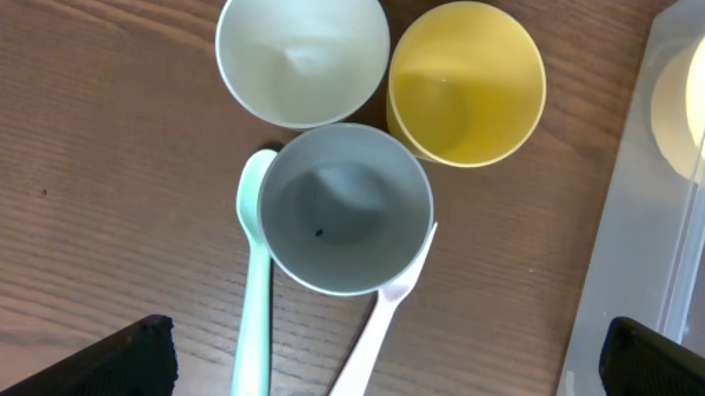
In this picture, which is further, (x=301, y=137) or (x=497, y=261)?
(x=497, y=261)

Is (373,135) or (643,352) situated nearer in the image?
(643,352)

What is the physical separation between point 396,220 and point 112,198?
17.0 centimetres

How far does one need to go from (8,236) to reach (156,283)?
0.088 m

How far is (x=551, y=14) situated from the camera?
291 mm

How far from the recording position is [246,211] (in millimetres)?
271

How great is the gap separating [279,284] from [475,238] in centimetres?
12.7

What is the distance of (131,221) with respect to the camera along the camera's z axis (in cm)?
27.7

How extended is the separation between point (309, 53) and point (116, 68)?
0.383 ft

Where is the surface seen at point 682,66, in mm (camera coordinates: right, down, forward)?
(191, -76, 242)

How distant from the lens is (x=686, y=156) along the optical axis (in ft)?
0.711

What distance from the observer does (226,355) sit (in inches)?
10.99

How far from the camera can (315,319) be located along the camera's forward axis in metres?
0.282

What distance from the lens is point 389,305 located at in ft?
0.910

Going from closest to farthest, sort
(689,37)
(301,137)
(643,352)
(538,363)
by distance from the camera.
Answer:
(643,352) → (301,137) → (689,37) → (538,363)

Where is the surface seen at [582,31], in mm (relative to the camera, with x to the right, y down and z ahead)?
(158, -115, 292)

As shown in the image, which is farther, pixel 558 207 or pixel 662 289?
pixel 558 207

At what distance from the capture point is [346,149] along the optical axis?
0.779 ft

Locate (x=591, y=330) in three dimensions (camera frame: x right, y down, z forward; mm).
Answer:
(146, 81, 266)

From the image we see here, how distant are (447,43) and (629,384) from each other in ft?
0.660

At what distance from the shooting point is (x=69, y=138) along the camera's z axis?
0.902 feet

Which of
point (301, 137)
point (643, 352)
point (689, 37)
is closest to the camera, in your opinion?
point (643, 352)

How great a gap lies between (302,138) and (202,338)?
0.153 meters
